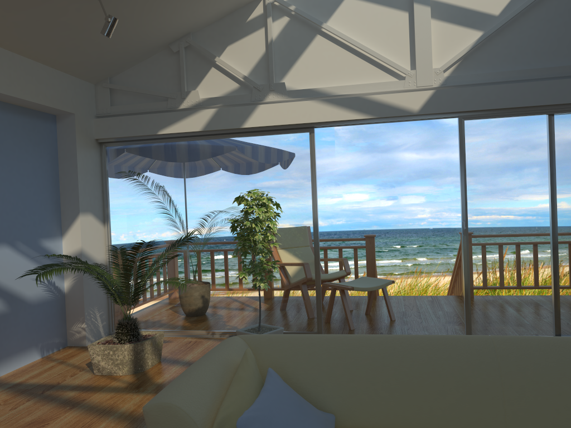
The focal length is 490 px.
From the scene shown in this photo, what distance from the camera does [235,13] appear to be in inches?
186

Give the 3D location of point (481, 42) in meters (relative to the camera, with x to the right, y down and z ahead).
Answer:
(1.69, -1.48, 4.26)

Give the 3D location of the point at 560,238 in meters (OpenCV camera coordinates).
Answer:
(2.32, 0.21, 4.17)

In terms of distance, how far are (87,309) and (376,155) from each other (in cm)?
765

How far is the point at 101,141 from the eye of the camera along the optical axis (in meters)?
4.97

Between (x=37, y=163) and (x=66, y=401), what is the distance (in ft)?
7.09

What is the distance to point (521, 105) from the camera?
414 centimetres

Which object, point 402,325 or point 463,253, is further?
point 402,325

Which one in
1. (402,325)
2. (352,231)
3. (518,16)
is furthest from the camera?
(352,231)

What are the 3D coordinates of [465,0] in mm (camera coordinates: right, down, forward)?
(1568, -1859, 4298)

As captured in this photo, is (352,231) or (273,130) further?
(352,231)

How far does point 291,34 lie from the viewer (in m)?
4.61

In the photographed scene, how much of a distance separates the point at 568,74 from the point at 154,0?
3455 mm

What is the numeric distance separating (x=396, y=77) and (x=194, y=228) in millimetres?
2370

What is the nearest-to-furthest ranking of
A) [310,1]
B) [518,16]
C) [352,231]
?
1. [518,16]
2. [310,1]
3. [352,231]

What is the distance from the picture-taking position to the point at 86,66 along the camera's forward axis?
4.56m

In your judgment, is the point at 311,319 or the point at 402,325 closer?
the point at 311,319

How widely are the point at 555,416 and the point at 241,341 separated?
1307 mm

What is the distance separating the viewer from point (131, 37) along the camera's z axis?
4.39 meters

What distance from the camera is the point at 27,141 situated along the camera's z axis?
4.30 metres

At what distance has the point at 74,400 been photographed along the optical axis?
131 inches

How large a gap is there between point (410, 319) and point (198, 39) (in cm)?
357

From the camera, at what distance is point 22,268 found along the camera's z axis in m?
4.18
